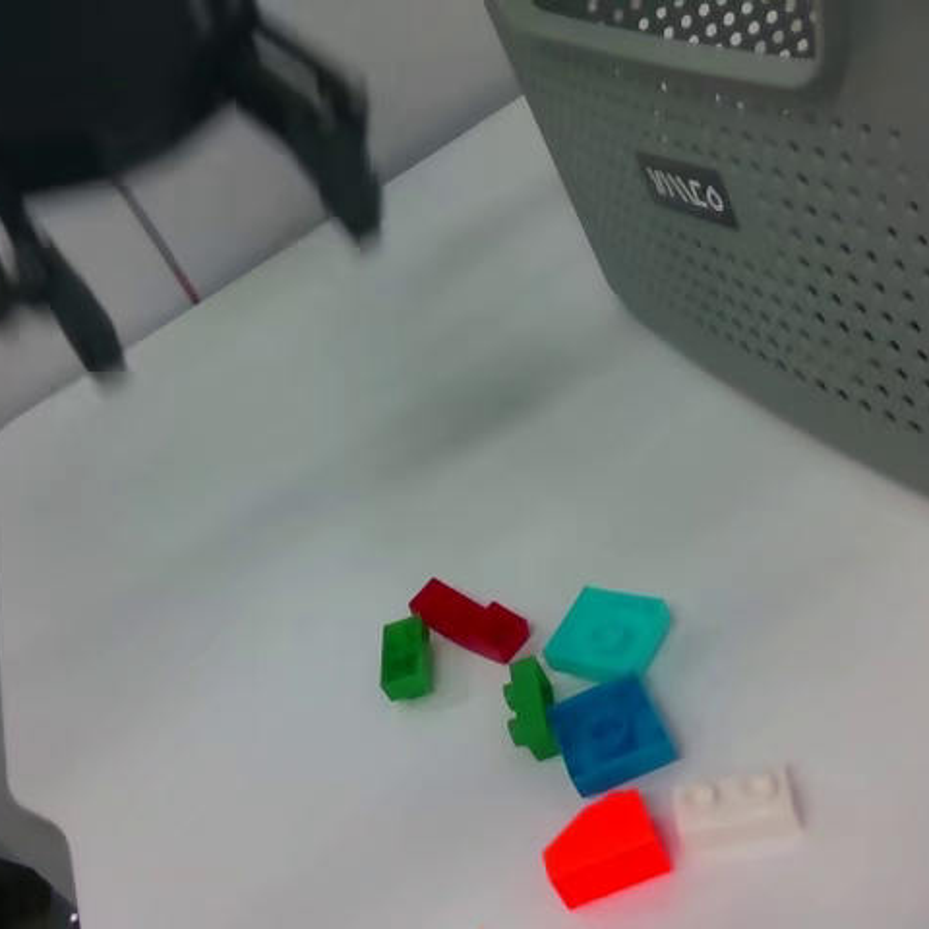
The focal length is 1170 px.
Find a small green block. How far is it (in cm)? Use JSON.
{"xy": [405, 639], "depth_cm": 43.7}
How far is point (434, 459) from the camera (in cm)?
53.8
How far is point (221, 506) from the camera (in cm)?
60.0
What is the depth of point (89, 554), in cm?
62.6
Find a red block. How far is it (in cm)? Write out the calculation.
Position in the image: (606, 852)
Edges: (549, 871), (653, 826)
Size in the image = sqrt((653 - 549)^2 + (871 - 826)^2) = 113 px
Real size: about 3.1 cm
Distance = focal length * real size / size in the image = 1170 * 3.1 / 113 = 32.1 cm
